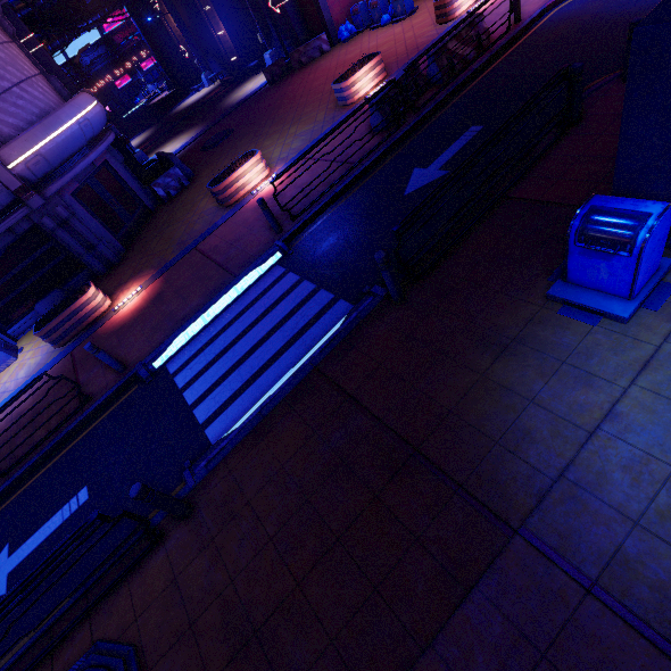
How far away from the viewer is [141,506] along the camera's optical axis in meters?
6.38

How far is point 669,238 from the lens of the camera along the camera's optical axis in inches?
202

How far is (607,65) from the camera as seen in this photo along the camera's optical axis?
902 cm

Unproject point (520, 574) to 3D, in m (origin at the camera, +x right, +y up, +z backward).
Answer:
(1.83, -2.38, -3.61)

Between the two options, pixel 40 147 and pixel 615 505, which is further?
pixel 40 147

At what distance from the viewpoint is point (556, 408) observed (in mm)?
4444

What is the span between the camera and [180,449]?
6.87 metres

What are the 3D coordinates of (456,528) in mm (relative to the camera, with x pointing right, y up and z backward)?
(1353, -2168, -4079)

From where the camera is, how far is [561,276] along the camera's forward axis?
544 cm

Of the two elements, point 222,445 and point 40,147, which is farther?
point 40,147

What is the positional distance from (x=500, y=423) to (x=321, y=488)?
2530mm

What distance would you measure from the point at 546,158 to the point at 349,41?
64.8 feet

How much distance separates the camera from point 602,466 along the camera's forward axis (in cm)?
390

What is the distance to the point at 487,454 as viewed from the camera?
14.6 ft

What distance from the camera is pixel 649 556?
11.0ft

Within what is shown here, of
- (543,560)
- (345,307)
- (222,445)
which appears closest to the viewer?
(543,560)

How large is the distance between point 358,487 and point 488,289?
3.72 m

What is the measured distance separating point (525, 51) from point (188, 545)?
15.4m

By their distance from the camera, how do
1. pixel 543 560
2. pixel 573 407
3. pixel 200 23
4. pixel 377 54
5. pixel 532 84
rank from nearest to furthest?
1. pixel 543 560
2. pixel 573 407
3. pixel 532 84
4. pixel 377 54
5. pixel 200 23

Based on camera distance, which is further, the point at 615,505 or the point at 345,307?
the point at 345,307

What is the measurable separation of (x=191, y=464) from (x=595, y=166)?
29.8 feet

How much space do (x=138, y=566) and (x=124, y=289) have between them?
969cm

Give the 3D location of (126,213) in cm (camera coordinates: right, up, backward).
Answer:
(-899, 524, -1554)
